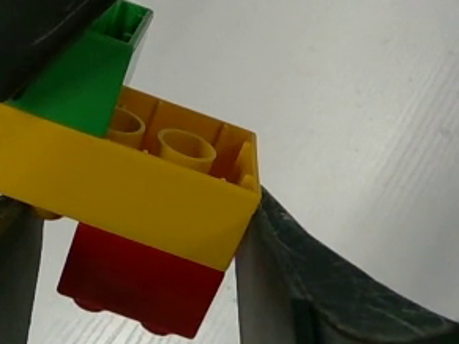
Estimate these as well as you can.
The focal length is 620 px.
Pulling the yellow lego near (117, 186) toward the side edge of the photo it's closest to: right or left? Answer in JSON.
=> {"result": "left"}
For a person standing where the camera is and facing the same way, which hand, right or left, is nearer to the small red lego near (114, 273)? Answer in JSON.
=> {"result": "left"}
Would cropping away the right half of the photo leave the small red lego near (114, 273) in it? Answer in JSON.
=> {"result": "yes"}
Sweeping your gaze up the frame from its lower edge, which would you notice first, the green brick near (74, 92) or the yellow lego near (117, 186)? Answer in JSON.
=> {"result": "the yellow lego"}
